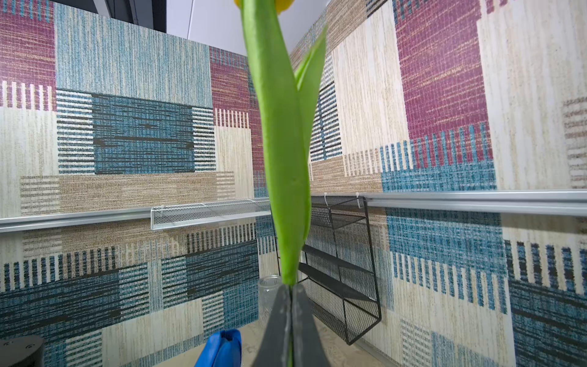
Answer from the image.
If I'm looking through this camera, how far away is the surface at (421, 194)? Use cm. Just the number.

40.8

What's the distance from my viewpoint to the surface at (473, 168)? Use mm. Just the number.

373

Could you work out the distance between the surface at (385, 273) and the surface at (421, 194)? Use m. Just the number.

0.243

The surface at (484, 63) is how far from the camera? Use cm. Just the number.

34.5

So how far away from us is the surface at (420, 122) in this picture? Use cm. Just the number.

43.8

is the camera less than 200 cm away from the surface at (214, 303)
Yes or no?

yes

